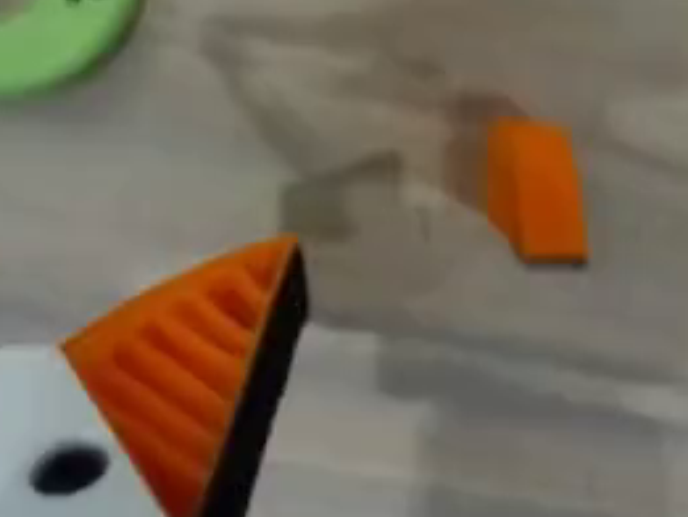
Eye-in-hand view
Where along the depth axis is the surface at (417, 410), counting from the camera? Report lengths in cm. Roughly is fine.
Approximately 40 centimeters.
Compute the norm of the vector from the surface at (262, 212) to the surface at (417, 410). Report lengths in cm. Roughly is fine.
It comes to 10 centimeters.
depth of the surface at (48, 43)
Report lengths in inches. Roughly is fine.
It's about 13 inches away.
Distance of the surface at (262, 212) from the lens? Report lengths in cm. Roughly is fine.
I'd estimate 38 centimeters.
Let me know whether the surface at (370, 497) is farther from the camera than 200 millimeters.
yes
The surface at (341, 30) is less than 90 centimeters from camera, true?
yes
